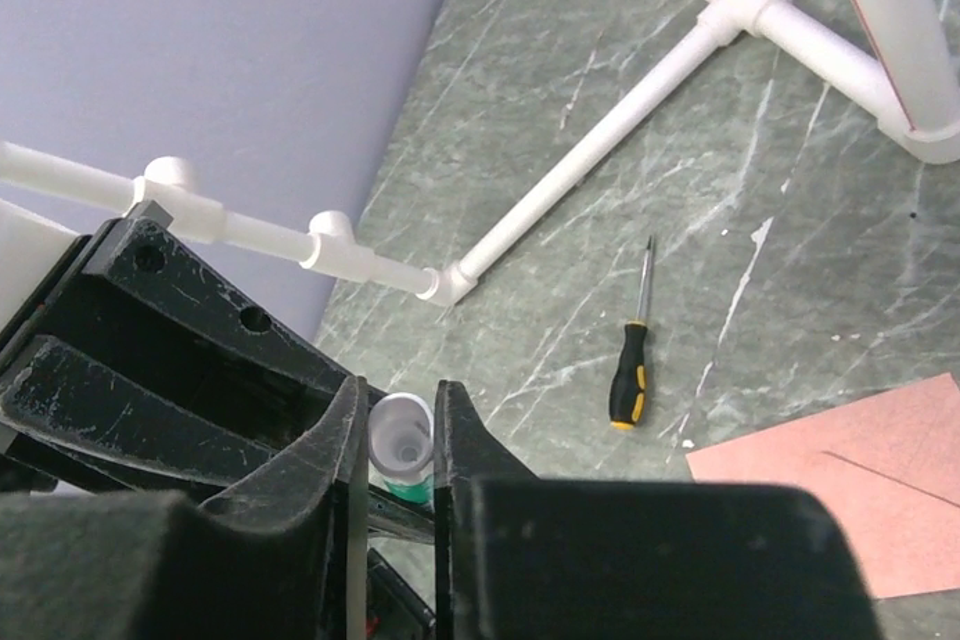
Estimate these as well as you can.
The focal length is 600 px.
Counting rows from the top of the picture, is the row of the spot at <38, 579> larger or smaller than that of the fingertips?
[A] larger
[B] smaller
A
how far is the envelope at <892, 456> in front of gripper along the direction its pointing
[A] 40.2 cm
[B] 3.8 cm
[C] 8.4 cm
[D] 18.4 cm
C
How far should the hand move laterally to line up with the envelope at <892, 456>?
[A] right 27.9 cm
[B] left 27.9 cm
A
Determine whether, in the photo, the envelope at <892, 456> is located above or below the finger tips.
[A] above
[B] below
B
